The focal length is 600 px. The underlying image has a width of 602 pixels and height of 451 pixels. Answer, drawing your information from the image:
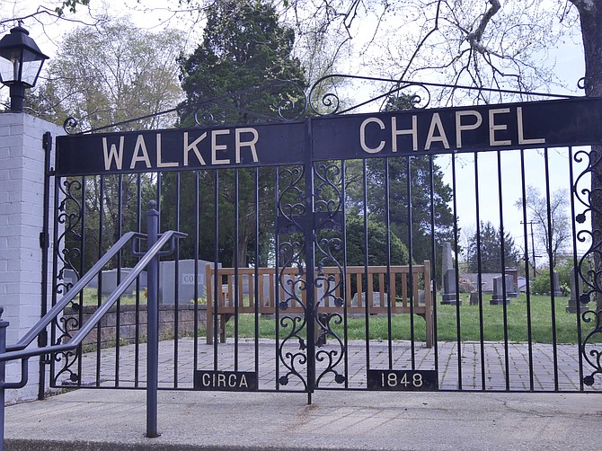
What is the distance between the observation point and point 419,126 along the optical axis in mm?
4309

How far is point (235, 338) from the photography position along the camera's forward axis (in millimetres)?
4355

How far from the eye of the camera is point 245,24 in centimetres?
2319

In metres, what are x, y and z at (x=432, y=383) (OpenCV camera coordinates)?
(0.90, 1.08, 4.14)

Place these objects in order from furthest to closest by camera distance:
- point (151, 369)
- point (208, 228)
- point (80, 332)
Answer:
point (208, 228), point (151, 369), point (80, 332)

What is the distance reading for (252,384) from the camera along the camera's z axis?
4.31 m

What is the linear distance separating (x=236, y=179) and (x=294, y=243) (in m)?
0.68

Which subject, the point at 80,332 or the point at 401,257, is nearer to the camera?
the point at 80,332

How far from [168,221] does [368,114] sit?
1976 centimetres

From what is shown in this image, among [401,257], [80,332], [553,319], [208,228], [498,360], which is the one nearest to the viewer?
[80,332]

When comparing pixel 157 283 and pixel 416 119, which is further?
pixel 416 119

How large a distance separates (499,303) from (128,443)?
55.7 ft

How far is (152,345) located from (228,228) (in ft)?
69.1

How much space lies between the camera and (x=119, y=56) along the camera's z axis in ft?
87.5

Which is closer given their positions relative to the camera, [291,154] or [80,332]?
[80,332]

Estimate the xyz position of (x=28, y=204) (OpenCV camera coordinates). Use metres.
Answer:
(-2.09, -0.16, 4.63)

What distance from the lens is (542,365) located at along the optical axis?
6.14 m

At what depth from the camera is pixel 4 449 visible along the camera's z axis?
3.42m

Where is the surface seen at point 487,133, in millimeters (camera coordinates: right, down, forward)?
(1303, -643, 4227)

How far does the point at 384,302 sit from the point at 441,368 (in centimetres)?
360

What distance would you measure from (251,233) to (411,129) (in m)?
21.3

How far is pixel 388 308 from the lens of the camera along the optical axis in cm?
441

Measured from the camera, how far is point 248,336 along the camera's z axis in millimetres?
9109
